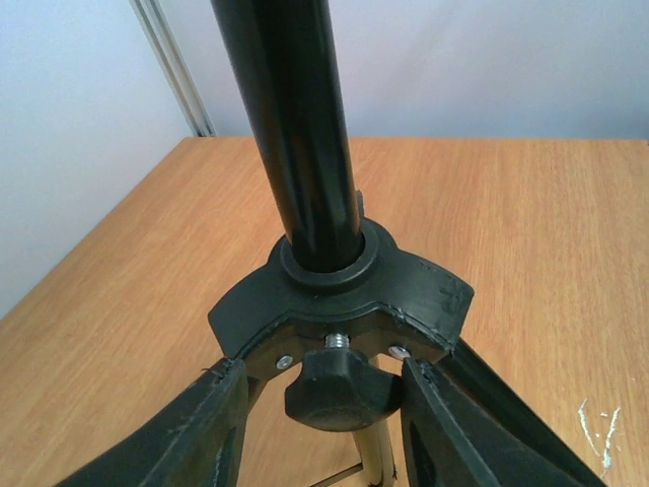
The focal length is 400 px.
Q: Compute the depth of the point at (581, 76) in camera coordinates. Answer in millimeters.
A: 485 mm
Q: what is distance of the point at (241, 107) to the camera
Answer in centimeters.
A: 69.8 cm
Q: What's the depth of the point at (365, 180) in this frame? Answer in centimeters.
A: 52.7 cm
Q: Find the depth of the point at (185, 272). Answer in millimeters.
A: 472 mm
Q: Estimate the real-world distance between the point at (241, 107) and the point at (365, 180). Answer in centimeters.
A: 30.5 cm
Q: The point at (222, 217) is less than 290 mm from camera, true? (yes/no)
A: no
